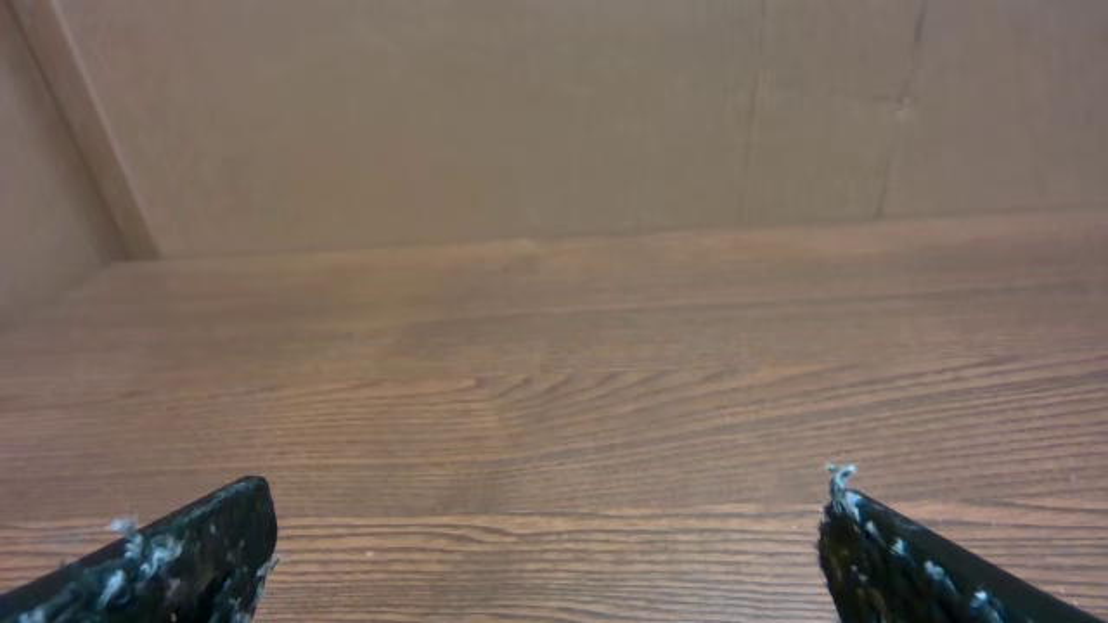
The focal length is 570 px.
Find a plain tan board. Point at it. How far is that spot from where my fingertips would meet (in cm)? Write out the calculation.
Where the fingertips would meet: pixel (551, 511), depth ≈ 9.5 cm
Plain tan board: pixel (336, 123), depth ≈ 57.6 cm
Forward = object depth - fingertip depth = 57.6 - 9.5 = 48.1 cm
Right of the fingertips ≈ -22.6 cm
Down from the fingertips ≈ -22.8 cm
Total distance = sqrt(forward^2 + right^2 + down^2) = sqrt(48.1^2 + (-22.6)^2 + (-22.8)^2) = 57.8 cm
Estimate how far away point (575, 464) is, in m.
0.328
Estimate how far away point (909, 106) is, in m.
0.547
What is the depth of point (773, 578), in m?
0.258
